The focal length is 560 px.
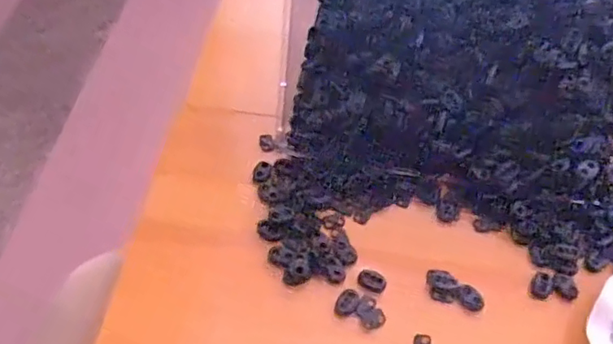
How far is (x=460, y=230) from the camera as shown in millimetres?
467

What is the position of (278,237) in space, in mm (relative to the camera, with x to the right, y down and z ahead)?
(-22, 52, 449)

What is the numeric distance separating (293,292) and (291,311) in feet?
0.050

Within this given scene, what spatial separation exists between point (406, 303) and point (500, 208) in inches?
4.62

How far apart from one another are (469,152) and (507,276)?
106 mm

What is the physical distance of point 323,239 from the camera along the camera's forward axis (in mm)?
450

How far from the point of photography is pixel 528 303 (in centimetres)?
43.4

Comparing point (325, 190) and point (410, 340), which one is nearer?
point (410, 340)

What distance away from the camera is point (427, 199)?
1.562ft

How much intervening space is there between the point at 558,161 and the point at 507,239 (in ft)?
0.250

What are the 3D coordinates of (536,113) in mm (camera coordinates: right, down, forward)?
(191, -48, 469)

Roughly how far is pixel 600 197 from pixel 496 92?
0.120 m

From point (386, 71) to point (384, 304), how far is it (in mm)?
197

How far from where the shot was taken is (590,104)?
0.459 meters

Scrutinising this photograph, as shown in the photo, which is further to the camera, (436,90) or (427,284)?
(436,90)

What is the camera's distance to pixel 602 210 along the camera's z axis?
1.509ft

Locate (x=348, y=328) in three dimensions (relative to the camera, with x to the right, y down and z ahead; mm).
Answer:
(31, 115, 413)

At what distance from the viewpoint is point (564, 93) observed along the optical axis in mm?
466

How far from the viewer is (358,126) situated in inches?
18.98

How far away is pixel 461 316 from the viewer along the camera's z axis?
1.388 ft
